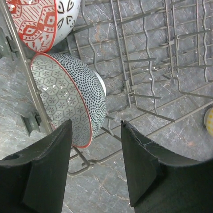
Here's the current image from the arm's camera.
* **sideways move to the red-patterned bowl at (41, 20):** Left by 5 cm.
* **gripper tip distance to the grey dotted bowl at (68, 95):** 4 cm.
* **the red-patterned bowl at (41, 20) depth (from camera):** 14 cm.
